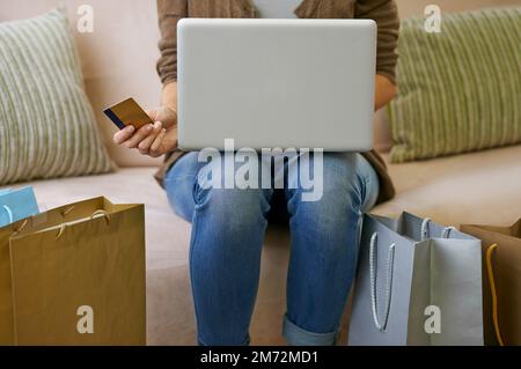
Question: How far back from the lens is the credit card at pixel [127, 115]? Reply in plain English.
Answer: Looks like 1.90 metres.

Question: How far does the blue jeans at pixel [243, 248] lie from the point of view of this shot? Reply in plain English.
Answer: It's 1.94 metres away.

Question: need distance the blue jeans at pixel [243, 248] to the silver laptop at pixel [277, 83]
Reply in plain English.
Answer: It comes to 0.29 metres.

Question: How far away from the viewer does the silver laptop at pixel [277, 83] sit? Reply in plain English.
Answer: The camera is 1.87 metres from the silver laptop at pixel [277, 83].

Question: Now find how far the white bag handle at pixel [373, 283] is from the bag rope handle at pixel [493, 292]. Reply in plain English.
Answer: Around 0.21 metres, point to point.

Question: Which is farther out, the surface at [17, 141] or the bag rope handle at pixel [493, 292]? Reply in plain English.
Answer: The surface at [17, 141] is farther.

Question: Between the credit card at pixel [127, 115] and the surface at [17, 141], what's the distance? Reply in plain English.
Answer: About 0.53 metres.

